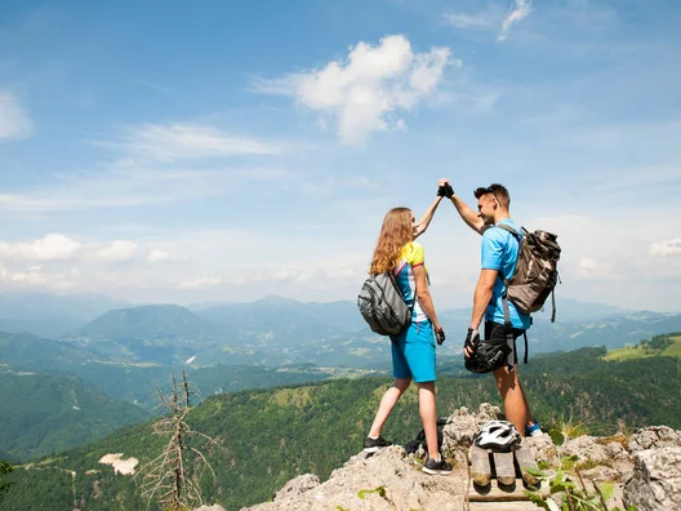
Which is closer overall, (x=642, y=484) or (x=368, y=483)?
(x=642, y=484)

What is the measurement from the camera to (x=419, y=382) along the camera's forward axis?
5.11 m

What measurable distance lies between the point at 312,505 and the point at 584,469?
348cm

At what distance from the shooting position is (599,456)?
18.9 ft

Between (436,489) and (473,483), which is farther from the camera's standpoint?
(436,489)

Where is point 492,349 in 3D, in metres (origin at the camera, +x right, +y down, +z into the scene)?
(1.82, 1.13, 5.13)

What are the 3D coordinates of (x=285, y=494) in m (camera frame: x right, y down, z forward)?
(-0.86, 3.74, 6.59)

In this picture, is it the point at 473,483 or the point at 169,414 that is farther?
the point at 169,414

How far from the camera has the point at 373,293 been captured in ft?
16.9

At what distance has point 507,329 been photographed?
521cm

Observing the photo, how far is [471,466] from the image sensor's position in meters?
3.82

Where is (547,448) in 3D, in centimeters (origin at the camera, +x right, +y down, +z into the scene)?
(262, 245, 542)

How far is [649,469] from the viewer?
295cm

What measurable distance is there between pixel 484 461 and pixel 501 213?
327 cm

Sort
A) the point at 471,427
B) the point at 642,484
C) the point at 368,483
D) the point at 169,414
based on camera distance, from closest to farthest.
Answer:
1. the point at 642,484
2. the point at 368,483
3. the point at 471,427
4. the point at 169,414

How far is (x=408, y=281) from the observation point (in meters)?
5.19

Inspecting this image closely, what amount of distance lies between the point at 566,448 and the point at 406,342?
2914 millimetres

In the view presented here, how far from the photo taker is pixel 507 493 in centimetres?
344

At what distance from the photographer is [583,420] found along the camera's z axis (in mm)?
7344

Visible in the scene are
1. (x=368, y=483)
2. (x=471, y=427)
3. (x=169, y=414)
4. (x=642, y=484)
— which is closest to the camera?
(x=642, y=484)

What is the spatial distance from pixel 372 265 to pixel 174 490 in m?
15.7

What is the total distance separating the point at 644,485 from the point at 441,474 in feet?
7.74

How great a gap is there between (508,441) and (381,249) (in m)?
2.51
